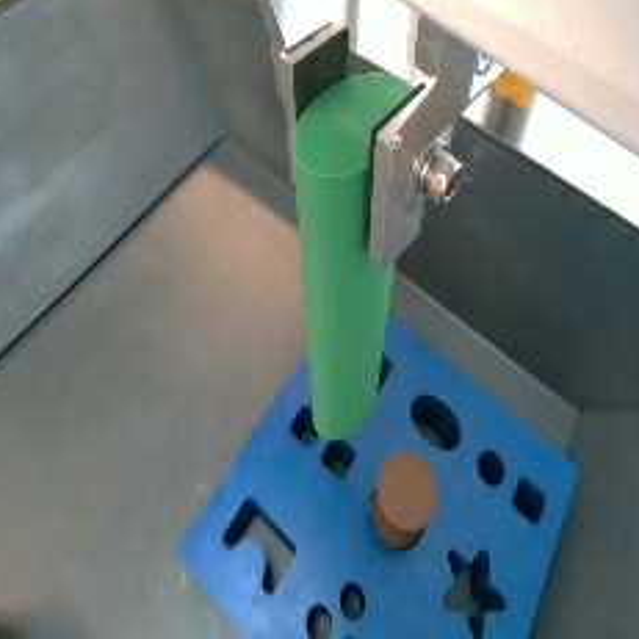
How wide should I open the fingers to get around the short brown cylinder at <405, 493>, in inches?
1.6
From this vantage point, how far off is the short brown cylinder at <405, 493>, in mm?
292
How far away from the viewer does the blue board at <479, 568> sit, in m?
0.332
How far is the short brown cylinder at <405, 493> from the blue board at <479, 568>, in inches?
3.8
